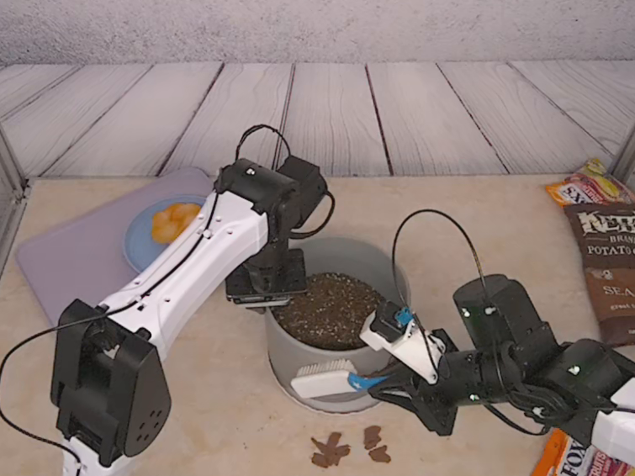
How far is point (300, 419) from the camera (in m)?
0.922
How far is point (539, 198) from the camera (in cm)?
120.8
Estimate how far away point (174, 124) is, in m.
1.173
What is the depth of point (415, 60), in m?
1.075
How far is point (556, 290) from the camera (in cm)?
106.7
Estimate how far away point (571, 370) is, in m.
0.557
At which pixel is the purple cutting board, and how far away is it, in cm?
(70, 261), 112.4 cm
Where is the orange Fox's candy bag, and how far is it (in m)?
(594, 186), 1.177 m
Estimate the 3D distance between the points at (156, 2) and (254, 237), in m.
0.548
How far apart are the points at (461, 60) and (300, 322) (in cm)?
52.6
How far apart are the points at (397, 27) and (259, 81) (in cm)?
24.9
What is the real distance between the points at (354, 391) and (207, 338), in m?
0.318
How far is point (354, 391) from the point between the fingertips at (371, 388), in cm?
2.6
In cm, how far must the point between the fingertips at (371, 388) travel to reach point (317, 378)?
8.5
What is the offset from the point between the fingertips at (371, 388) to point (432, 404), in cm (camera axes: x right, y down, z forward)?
5.1, -0.7, -9.3
